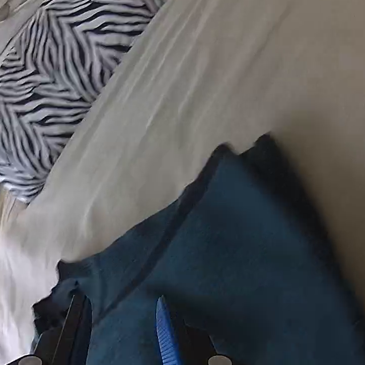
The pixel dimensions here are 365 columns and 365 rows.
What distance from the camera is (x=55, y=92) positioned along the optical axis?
0.59m

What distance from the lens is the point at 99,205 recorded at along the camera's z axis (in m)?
0.35

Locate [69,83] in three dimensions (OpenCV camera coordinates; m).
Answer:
(-0.218, -0.206, 0.587)

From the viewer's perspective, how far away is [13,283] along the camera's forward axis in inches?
21.11

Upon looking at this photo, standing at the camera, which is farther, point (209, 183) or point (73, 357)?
point (209, 183)

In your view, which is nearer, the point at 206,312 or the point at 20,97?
the point at 206,312

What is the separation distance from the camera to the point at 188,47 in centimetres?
33.6

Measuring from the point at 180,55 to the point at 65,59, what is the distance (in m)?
0.34

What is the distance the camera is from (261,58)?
0.23 meters

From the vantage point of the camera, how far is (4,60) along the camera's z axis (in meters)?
0.61

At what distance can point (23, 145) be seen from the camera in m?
0.64

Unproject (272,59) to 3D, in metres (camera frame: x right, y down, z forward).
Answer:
(0.070, -0.093, 0.220)

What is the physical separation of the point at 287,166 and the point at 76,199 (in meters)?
0.34

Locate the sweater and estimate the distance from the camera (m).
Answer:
[230, 303], 0.152 m

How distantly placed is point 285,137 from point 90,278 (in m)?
0.20

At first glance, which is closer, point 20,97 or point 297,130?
point 297,130

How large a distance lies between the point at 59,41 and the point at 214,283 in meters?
0.60

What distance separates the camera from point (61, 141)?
2.061ft
